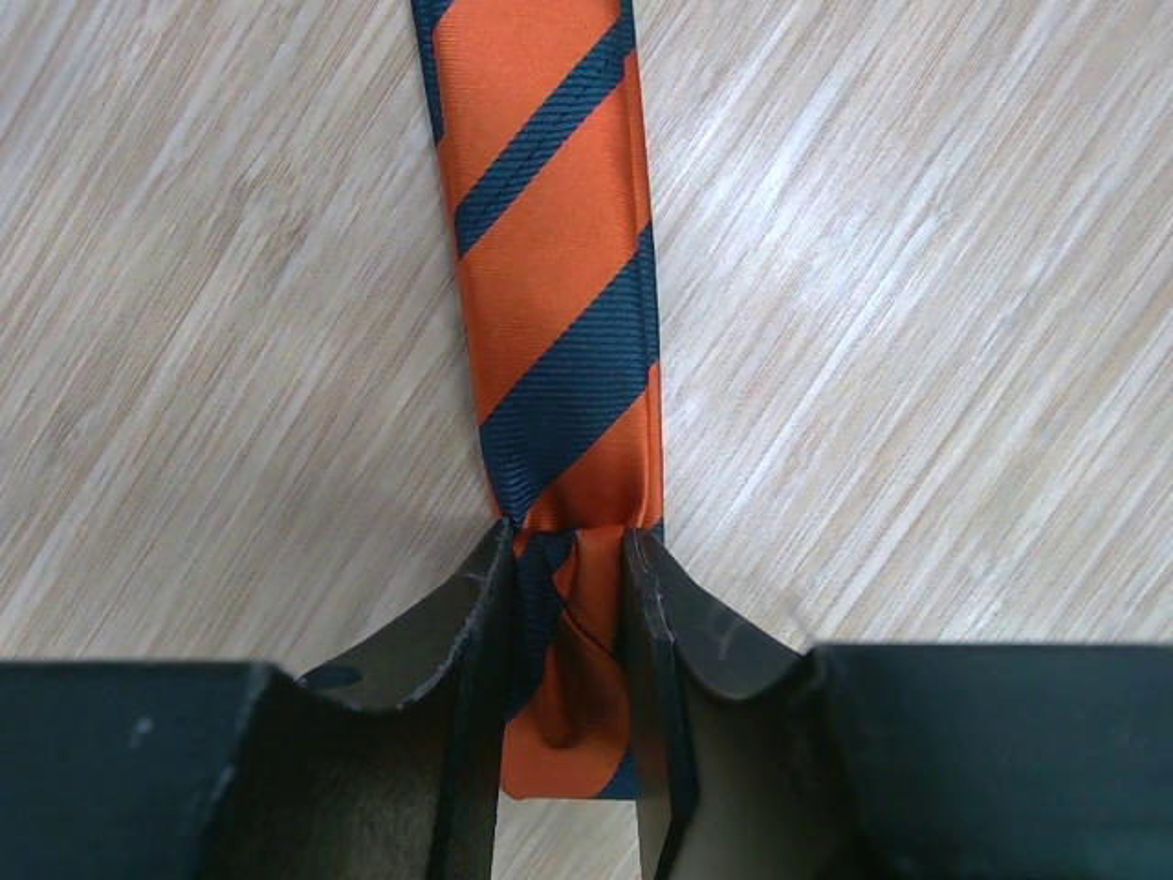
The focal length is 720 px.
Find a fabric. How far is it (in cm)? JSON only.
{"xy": [532, 81], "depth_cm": 13.5}
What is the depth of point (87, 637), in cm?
14.7
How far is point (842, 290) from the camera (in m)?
0.15
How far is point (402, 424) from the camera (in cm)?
14.7
